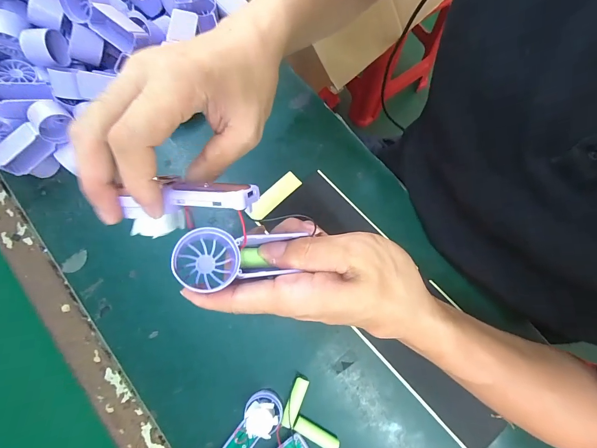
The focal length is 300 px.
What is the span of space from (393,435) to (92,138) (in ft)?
1.278

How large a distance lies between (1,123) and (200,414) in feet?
1.329

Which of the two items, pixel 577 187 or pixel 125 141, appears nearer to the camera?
pixel 125 141

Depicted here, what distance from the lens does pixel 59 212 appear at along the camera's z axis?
385 mm

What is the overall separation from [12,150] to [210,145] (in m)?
0.311

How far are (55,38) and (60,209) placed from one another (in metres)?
0.207

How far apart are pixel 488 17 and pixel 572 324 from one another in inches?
9.87

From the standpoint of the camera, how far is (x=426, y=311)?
0.199 meters

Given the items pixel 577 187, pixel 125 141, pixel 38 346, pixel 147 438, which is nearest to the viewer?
pixel 125 141

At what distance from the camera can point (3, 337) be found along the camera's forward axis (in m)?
0.412

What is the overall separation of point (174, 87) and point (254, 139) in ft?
0.202

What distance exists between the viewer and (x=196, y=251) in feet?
0.676

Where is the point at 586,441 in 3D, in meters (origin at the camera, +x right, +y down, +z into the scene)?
(0.234, 0.176, 0.245)

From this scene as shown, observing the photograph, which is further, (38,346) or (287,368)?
(38,346)

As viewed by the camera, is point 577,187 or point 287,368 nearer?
point 577,187

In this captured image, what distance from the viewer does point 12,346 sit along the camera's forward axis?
0.418m

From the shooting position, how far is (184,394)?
336 mm

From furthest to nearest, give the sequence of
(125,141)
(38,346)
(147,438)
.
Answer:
(38,346) → (147,438) → (125,141)

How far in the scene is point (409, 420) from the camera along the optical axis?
334mm

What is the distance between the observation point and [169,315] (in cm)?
35.7

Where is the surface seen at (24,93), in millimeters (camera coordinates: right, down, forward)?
(-326, -155, 359)

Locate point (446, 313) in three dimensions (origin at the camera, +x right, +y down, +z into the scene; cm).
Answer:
(10.3, 6.3, 21.0)

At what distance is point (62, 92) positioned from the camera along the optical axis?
362mm
